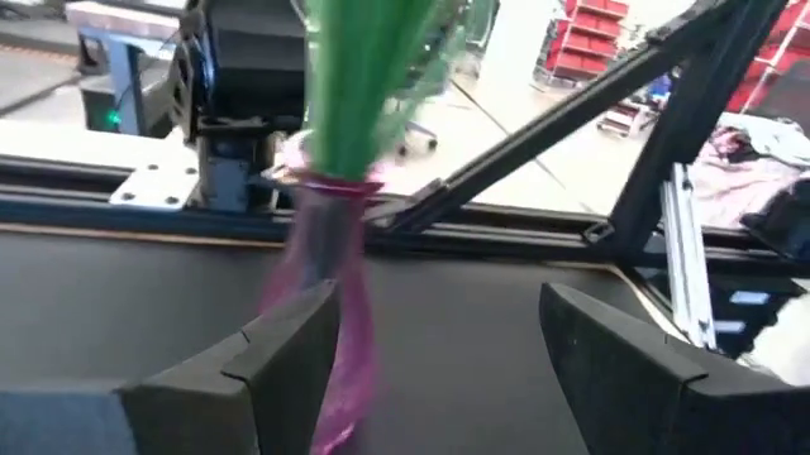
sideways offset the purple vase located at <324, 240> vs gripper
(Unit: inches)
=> Left by 1.5 in.
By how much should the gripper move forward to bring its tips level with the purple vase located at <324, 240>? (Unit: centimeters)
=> 3.2 cm.
